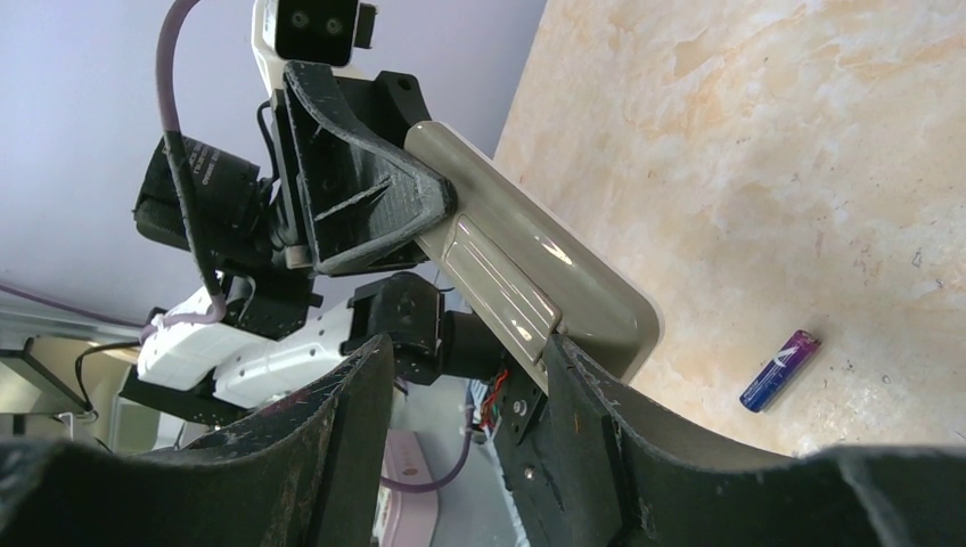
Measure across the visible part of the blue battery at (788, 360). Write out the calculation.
Physical size ≈ 4.3 cm
Edges: (747, 407), (811, 335)
Size in the image = √((811 − 747)² + (407 − 335)²) = 96 px
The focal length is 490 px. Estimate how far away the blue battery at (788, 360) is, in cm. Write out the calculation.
Distance from the camera = focal length × physical size ÷ size in the image = 490 × 4.3 ÷ 96 = 21.9 cm
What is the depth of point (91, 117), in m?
0.580
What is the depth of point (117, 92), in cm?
57.6
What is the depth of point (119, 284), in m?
0.675
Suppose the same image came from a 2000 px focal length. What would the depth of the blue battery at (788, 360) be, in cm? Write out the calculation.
Distance from the camera = focal length × physical size ÷ size in the image = 2000 × 4.3 ÷ 96 = 89.6 cm
